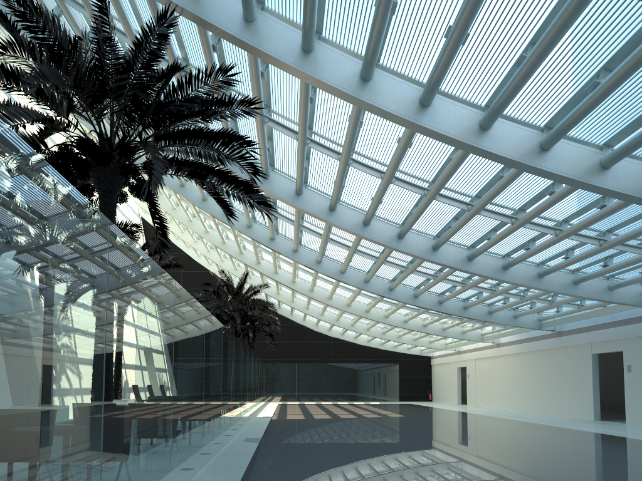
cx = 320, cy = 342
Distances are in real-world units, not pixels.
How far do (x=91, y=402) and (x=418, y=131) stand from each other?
246 inches

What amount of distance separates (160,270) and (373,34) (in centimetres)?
408

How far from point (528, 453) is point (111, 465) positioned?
300 inches

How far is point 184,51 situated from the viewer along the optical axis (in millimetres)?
10843

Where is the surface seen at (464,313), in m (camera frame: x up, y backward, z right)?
(1.07, -20.35, 5.33)

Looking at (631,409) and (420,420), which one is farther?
(420,420)

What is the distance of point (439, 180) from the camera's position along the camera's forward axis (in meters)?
10.3

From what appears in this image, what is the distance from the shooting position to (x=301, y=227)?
17.2 m

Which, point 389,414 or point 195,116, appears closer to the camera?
point 195,116

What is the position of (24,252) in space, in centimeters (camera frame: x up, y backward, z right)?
(54, -329, -179)

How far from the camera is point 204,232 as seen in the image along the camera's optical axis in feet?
85.7

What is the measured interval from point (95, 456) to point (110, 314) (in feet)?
4.08

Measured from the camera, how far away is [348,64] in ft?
26.5

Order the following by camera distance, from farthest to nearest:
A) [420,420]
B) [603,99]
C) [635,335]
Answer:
[420,420] → [635,335] → [603,99]

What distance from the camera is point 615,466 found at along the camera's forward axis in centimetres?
831

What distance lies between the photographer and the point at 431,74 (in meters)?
7.44

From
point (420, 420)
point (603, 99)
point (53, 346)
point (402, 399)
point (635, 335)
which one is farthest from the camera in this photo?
point (402, 399)

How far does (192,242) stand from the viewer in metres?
32.1

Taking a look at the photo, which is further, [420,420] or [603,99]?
[420,420]

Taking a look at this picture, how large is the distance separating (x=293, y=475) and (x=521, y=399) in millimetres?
19102

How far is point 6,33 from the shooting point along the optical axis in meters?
17.8

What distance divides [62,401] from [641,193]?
27.4 ft

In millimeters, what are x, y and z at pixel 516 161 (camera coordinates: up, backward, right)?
(2689, -8119, 2901)
